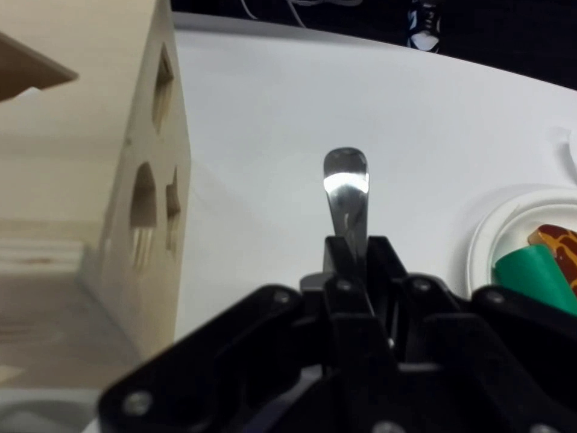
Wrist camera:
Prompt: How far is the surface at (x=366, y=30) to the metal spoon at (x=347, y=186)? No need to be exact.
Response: approx 157 cm

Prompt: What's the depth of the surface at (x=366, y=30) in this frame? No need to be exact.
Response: Its depth is about 159 cm.

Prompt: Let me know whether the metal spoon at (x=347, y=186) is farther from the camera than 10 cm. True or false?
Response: True

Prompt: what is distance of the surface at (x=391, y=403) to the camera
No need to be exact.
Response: The camera is 8 cm from the surface at (x=391, y=403).

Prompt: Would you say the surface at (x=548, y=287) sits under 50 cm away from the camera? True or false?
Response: True

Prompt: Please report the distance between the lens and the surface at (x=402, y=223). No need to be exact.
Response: Approximately 27 cm.

